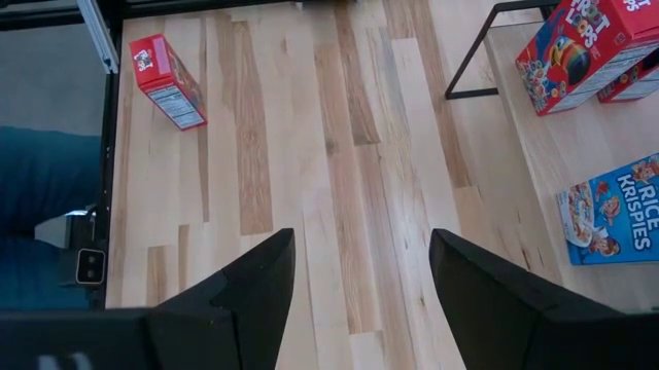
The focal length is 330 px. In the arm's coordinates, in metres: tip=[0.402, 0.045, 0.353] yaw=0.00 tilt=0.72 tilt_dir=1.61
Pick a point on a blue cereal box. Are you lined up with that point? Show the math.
Blue cereal box: at (610, 205)
Going straight down, the gripper lands at: (349, 294)
Offset right in the image ≈ 0.208 m
Offset up in the image ≈ 0.058 m
Image right, in the arm's axes = (cos(yaw), sin(yaw)) = (cos(0.00), sin(0.00)) = (1.000, 0.000)
Image up, in the arm's axes = (-sin(yaw), cos(yaw)) = (0.000, 1.000)
Move = offset right × image right + offset up × image up = 0.208 × (1.000, 0.000) + 0.058 × (0.000, 1.000) = (0.208, 0.058) m
New position = tip + move = (0.402, 0.045) + (0.208, 0.058) = (0.610, 0.103) m
Distance to move = √(0.208² + 0.058²) = 0.216 m
Lined up (within 0.02 m)? 0.216 ≥ 0.02, so no
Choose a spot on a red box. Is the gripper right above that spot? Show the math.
Red box: at (168, 83)
Going straight down, the gripper lands at: (349, 294)
Offset right in the image ≈ -0.223 m
Offset up in the image ≈ 0.244 m
Image right, in the arm's axes = (cos(yaw), sin(yaw)) = (cos(0.00), sin(0.00)) = (1.000, 0.000)
Image up, in the arm's axes = (-sin(yaw), cos(yaw)) = (0.000, 1.000)
Move = offset right × image right + offset up × image up = -0.223 × (1.000, 0.000) + 0.244 × (0.000, 1.000) = (-0.223, 0.244) m
New position = tip + move = (0.402, 0.045) + (-0.223, 0.244) = (0.179, 0.289) m
Distance to move = √((-0.223)² + 0.244²) = 0.331 m
Lined up (within 0.02 m)? 0.331 ≥ 0.02, so no
